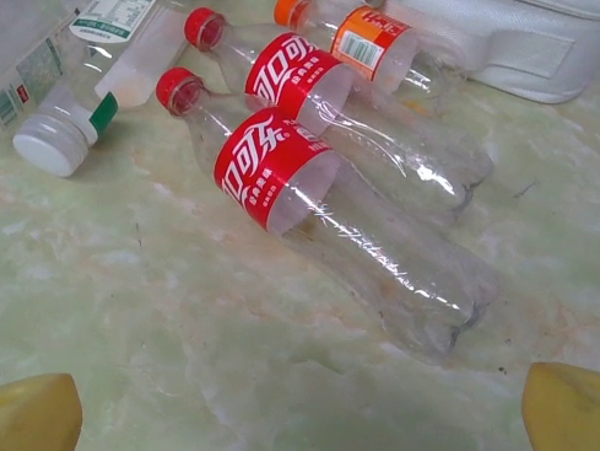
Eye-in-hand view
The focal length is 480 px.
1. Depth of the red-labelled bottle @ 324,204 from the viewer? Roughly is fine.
255 mm
